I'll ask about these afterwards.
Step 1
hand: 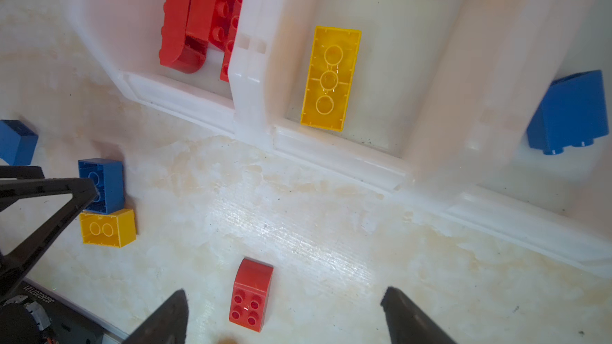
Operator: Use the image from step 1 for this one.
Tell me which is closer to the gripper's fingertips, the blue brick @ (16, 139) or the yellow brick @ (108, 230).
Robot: yellow brick
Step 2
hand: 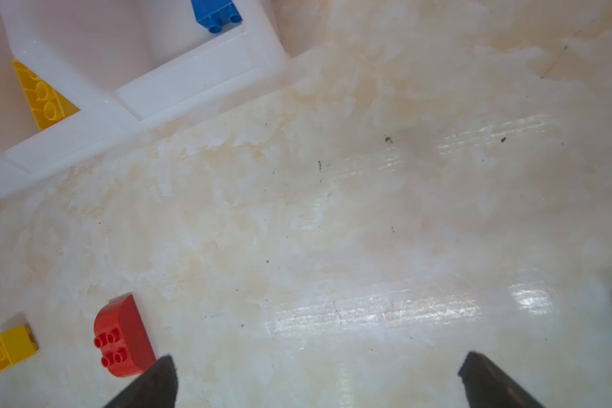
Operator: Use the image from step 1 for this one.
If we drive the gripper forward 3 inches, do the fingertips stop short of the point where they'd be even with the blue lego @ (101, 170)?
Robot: Yes.
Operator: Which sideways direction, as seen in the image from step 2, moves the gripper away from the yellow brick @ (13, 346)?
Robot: right
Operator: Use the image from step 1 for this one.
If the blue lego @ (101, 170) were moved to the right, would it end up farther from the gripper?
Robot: No.
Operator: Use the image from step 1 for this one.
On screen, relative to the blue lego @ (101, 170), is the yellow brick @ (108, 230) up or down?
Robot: down
